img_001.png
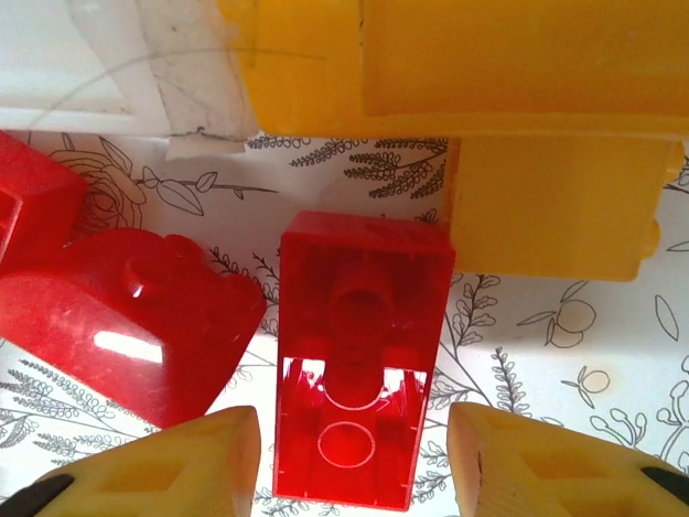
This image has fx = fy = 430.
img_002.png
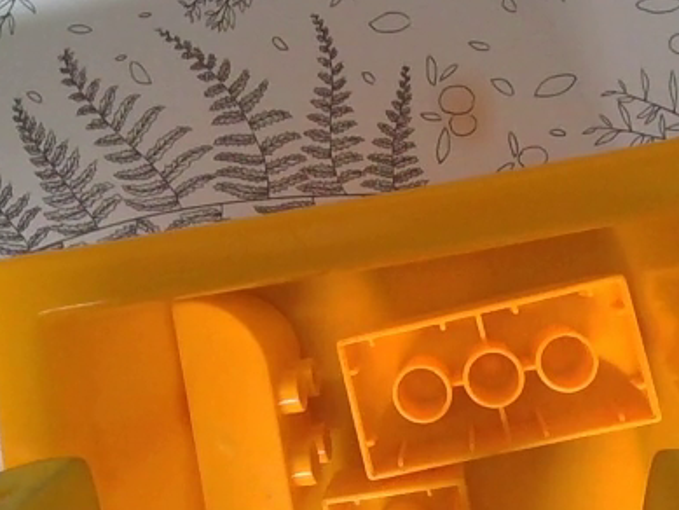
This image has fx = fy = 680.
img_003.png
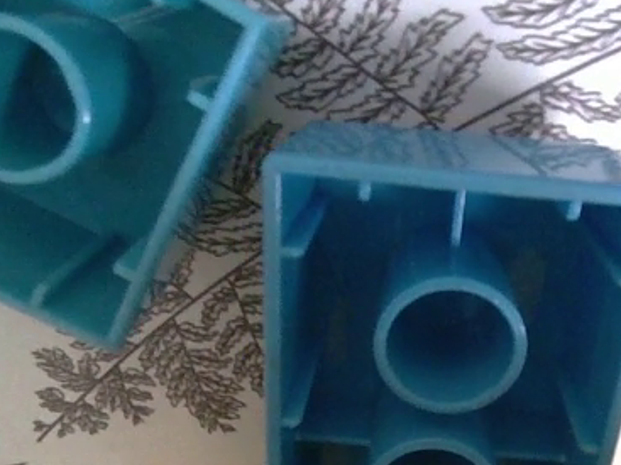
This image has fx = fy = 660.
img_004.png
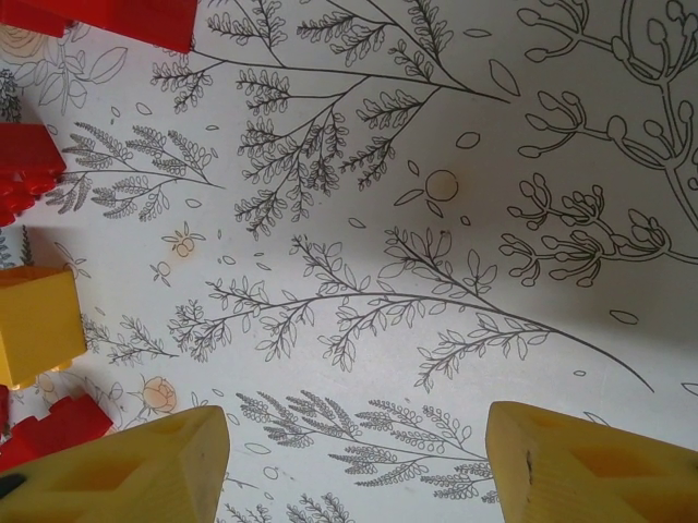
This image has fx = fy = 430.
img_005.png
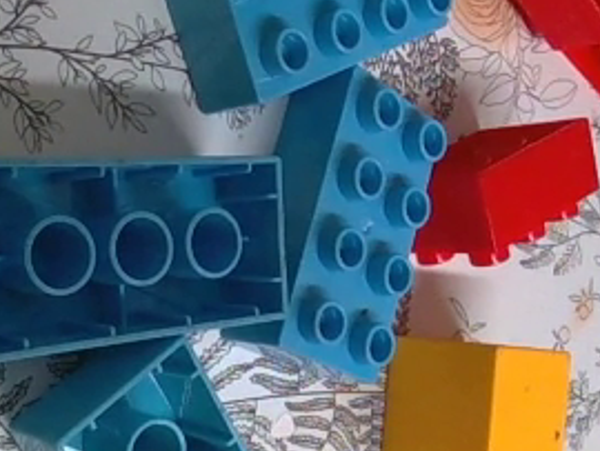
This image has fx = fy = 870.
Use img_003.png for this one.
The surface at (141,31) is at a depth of 0.072 m.
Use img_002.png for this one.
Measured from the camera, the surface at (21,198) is 0.194 m away.
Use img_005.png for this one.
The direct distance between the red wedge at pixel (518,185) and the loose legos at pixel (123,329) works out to 0.107 m.
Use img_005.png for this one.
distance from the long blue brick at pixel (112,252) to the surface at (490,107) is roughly 0.146 m
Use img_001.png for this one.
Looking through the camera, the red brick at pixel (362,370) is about 0.088 m away.
